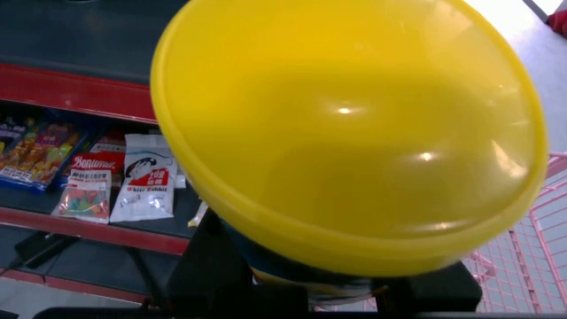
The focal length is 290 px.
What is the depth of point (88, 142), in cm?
74.1
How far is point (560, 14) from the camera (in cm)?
238.5
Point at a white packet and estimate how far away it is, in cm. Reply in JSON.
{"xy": [144, 202], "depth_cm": 64.8}
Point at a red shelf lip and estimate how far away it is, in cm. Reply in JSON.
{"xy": [58, 89], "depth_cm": 31.5}
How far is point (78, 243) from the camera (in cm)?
100.1
